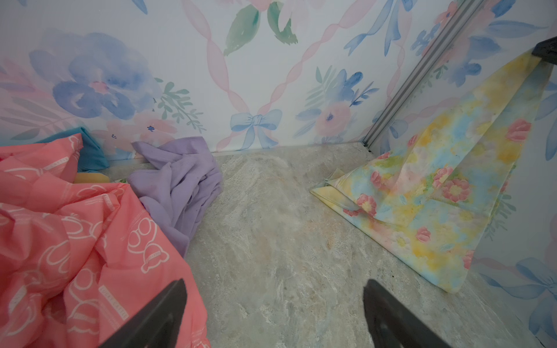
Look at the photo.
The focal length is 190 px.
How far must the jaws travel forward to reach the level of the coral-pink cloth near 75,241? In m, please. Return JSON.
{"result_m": 0.108}
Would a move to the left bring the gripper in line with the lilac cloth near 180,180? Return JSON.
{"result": true}
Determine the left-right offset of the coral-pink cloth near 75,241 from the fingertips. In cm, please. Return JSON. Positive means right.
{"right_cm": -22.2}
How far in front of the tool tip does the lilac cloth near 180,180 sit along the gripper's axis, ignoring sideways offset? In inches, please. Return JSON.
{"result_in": 10.1}
